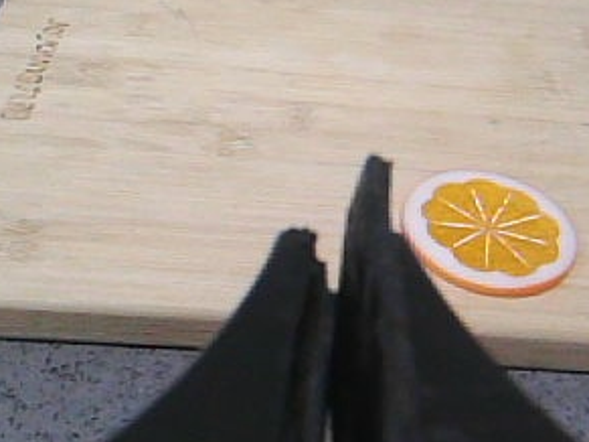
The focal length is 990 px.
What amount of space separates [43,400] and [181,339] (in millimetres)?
42

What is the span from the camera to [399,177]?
35.6 centimetres

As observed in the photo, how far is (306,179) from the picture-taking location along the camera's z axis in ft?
1.154

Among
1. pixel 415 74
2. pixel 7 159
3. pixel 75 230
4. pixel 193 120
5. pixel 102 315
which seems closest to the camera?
pixel 102 315

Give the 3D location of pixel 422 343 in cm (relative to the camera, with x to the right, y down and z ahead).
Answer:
(1.2, 1.1, 9.3)

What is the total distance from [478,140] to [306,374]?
0.288 metres

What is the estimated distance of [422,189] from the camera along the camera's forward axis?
1.129 ft

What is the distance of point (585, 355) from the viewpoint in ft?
1.020

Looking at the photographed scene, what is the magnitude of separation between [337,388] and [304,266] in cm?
1.6

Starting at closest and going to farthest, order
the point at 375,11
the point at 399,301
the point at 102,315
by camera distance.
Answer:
the point at 399,301, the point at 102,315, the point at 375,11

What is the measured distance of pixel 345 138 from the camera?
1.212ft

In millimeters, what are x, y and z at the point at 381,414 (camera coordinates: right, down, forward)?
(8, 17, 91)

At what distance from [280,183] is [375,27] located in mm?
116

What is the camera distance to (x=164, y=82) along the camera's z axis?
38.8 centimetres

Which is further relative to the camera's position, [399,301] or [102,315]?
[102,315]

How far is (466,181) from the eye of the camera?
0.350 meters

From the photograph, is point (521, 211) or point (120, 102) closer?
point (521, 211)

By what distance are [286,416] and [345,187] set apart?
269mm

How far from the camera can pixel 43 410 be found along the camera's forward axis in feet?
0.967

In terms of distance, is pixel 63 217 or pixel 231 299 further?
pixel 63 217

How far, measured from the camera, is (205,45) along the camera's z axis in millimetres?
410

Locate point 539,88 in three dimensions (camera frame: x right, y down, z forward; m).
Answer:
(0.101, -0.054, 0.403)

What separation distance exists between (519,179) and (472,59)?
78 millimetres
